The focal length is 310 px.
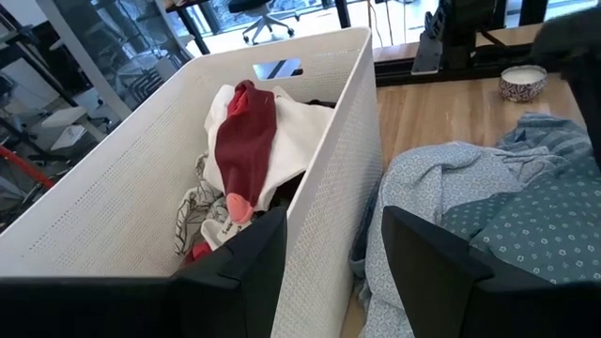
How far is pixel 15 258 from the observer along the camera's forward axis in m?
0.291

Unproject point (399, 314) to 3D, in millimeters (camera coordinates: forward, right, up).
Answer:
(291, 93, -137)

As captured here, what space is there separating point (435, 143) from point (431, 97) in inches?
5.38

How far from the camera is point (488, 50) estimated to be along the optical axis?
1.997 feet

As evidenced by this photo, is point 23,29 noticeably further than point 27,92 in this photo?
No

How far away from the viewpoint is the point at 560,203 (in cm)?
21.0

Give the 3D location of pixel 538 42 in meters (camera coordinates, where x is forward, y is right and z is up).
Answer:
(0.202, 0.158, 0.087)

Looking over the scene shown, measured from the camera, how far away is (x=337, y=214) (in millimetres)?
293

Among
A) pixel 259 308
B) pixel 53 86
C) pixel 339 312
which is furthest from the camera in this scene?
pixel 53 86

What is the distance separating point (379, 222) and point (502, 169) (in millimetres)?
142

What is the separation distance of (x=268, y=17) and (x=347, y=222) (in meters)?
3.540

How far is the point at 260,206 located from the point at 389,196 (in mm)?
146

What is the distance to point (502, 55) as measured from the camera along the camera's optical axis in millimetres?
586

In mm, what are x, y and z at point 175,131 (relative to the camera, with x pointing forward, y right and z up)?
(460, -194, 62)

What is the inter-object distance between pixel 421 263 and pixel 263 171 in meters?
0.279

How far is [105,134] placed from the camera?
1407mm

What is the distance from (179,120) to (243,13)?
3.431 metres

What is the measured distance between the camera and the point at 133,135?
40.6 cm

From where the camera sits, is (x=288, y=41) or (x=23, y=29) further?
(x=23, y=29)

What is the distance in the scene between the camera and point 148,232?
16.40 inches

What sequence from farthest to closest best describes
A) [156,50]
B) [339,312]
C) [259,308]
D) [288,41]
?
[156,50] → [288,41] → [339,312] → [259,308]

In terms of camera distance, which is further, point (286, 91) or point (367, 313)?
point (286, 91)

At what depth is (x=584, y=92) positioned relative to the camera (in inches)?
7.92
